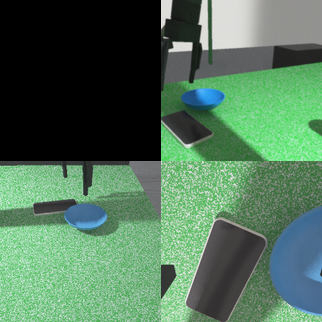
How far back from the lens is the phone at pixel (224, 268)?
181 mm.

Quick check: how far is the bowl at pixel (307, 259) from the phone at pixel (224, 268)?
105 mm.

The spot at (248, 317) and the spot at (261, 164): distance?
209 mm.

Give the range difference of the spot at (248, 317) relative to the spot at (261, 164).
60 mm.

Work out how far the bowl at pixel (307, 259) is from the camera's viewpoint.
170 mm.

Of the spot at (264, 198) and the spot at (166, 243), which lies nearer to the camera?
The spot at (264, 198).

Depth reading at the spot at (319, 228)?
158 mm.

